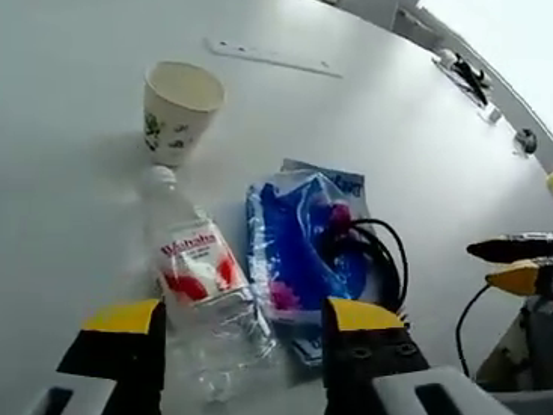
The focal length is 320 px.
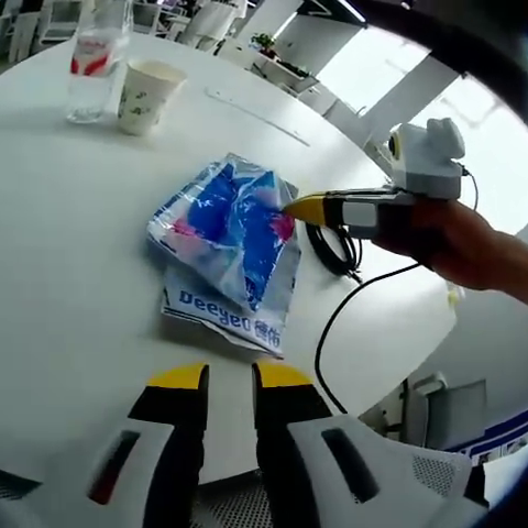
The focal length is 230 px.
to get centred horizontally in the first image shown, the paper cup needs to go right.
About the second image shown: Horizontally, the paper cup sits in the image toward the left.
